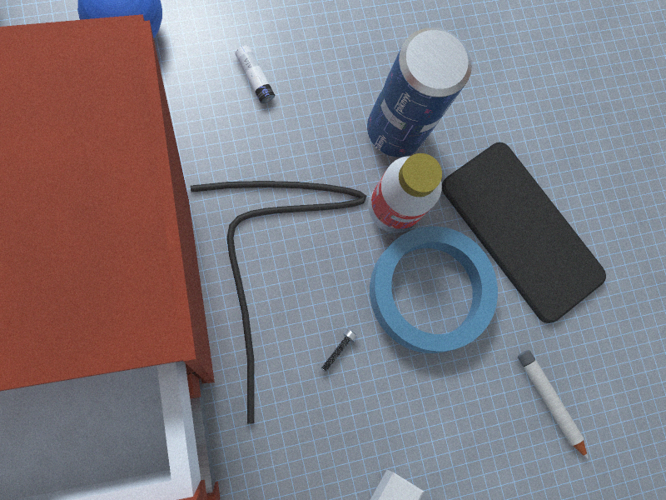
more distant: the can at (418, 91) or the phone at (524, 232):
The phone.
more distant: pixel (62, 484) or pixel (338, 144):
Pixel (338, 144).
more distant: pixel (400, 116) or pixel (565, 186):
Pixel (565, 186).
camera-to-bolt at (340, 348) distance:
57.7 centimeters.
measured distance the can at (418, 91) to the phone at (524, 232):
18.6 centimeters.
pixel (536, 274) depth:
61.3 centimeters.
